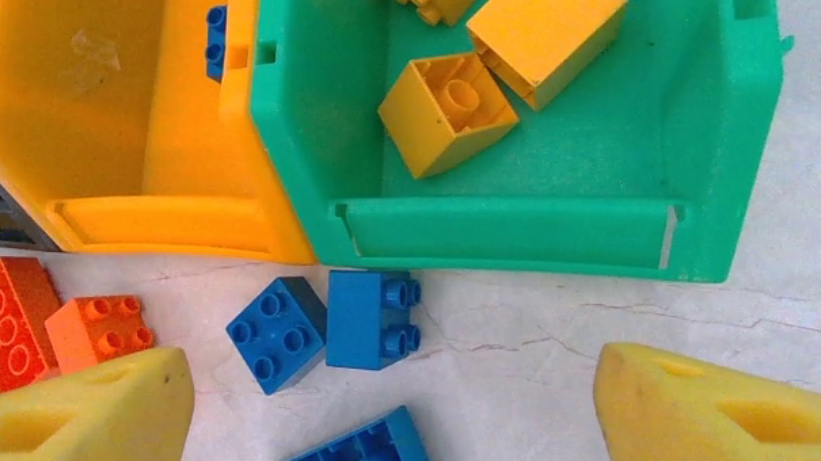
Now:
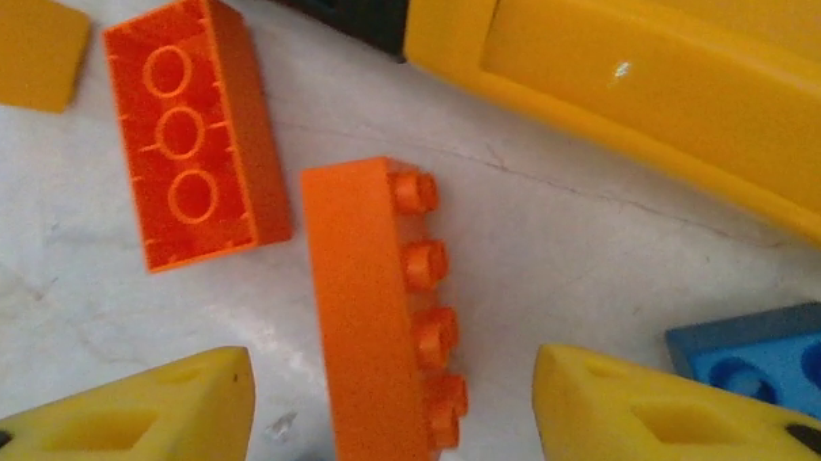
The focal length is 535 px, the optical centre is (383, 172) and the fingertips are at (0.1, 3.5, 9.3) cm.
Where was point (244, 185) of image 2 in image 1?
[34, 341]
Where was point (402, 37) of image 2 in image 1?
[57, 243]
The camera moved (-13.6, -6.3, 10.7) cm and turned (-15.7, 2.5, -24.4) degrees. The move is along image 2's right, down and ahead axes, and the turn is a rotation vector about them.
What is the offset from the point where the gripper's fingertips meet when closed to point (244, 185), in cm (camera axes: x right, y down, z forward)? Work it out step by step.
In image 1: (34, 341)
Lens distortion: small
With the camera's turn undone = (34, 341) rotated by (15.7, -2.5, 24.4) degrees = (-5, 31)
Disparity in x = -5 - 244 = -249 px
Pixels from centre = -5 - 383 = -388 px
Depth = (focal length * move right - pixels from centre * move ahead) / disparity = (535 * (-13.6) - (-388) * 10.7) / (-249) = (-7276 - (-4151.6)) / (-249) = -3124.4 / (-249) = 12.5 cm
Right of the camera = (x - centre x) * depth / focal length = (244 - 383) * 12.5 / 535 = -3.2 cm
Down from the camera = (y - centre y) * depth / focal length = (185 - 172) * 12.5 / 535 = 0.3 cm
Offset = (right, down, depth) - fingertips = (-3.2, 0.3, 12.5) - (0.1, 3.5, 9.3) = (-3.3, -3.2, 3.2) cm
Between the fingers? no
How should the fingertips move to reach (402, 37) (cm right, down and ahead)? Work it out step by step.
In image 1: (57, 243)
Lens distortion: small
With the camera's turn undone = (57, 243) rotated by (15.7, -2.5, 24.4) degrees = (43, -57)
Disparity in x = 43 - 402 = -359 px
Pixels from centre = 43 - 383 = -340 px
Depth = (focal length * move right - pixels from centre * move ahead) / disparity = (535 * (-13.6) - (-340) * 10.7) / (-359) = (-7276 - (-3638)) / (-359) = -3638 / (-359) = 10.1 cm
Right of the camera = (x - centre x) * depth / focal length = (402 - 383) * 10.1 / 535 = 0.4 cm
Down from the camera = (y - centre y) * depth / focal length = (37 - 172) * 10.1 / 535 = -2.5 cm
Offset = (right, down, depth) - fingertips = (0.4, -2.5, 10.1) - (0.1, 3.5, 9.3) = (0.3, -6.0, 0.8) cm
Between the fingers? no
